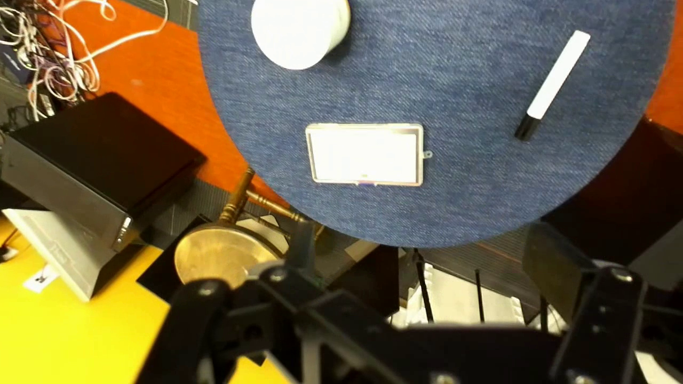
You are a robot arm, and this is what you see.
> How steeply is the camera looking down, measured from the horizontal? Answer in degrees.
56°
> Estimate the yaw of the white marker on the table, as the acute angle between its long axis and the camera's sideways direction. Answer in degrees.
73°
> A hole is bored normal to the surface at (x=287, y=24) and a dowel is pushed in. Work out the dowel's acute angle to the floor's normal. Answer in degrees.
15°
